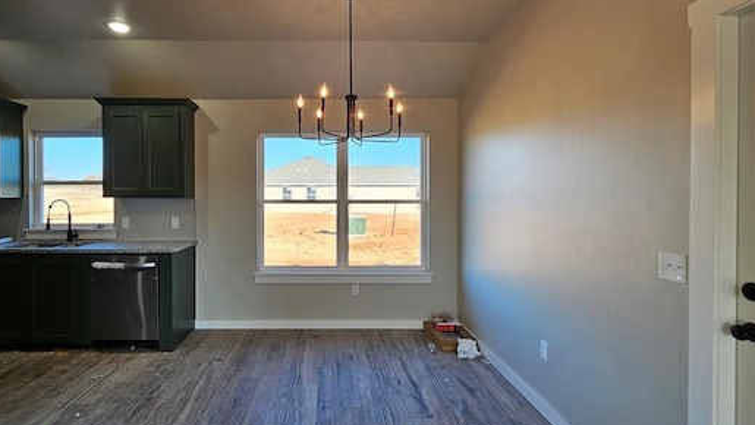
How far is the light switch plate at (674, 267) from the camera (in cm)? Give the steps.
Edge pixels: (672, 252), (672, 282)
Actual size ≈ 12.3 cm
Size in pixels = 282 - 252 = 30 px
Focal length ≈ 370 px
Depth = focal length · actual size / size in pixels = 370 · 12.3 / 30 = 151.7 cm
